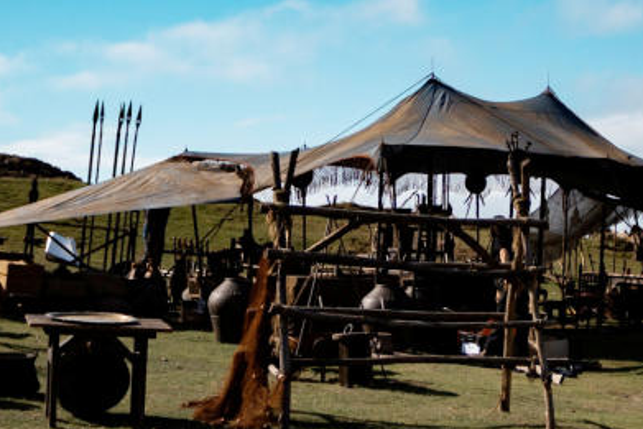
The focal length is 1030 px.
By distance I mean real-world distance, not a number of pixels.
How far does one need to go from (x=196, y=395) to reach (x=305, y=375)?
2.52 m

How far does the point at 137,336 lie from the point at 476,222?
415cm

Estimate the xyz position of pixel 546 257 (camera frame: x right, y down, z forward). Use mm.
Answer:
(6436, 1220, 29072)

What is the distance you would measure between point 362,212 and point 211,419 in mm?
2901

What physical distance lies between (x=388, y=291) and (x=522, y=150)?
5041 mm

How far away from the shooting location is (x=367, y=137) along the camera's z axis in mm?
23500

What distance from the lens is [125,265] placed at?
93.7 feet

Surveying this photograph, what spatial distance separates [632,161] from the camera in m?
24.5

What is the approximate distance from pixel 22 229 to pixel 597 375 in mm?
37850

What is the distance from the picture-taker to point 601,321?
22.5 metres

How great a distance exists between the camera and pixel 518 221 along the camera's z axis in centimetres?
1178

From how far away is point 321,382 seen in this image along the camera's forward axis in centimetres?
1391

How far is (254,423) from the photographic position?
1014 centimetres

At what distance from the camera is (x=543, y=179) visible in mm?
22263

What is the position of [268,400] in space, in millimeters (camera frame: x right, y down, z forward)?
(-527, 1876, 10316)

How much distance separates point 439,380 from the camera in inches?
587

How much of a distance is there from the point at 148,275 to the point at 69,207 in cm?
238

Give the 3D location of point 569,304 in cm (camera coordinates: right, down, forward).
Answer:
(581, 211, 2371)
